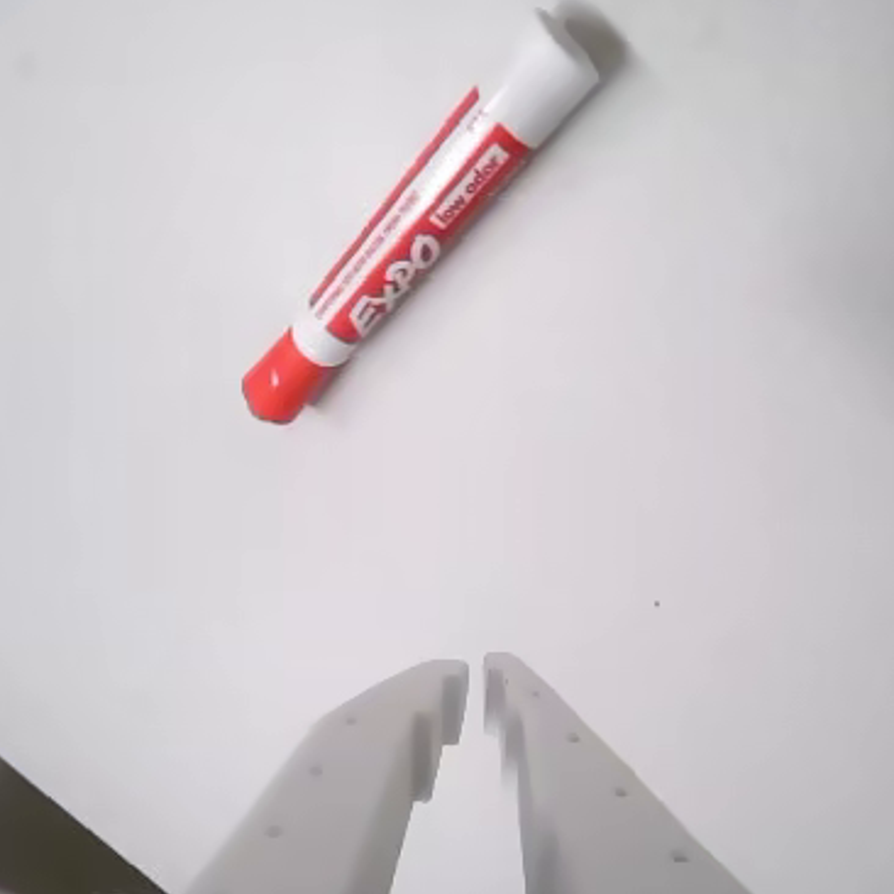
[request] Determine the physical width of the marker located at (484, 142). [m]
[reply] ~0.015 m
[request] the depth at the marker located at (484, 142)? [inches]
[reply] ~6.3 in
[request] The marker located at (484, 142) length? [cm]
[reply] ~10.5 cm
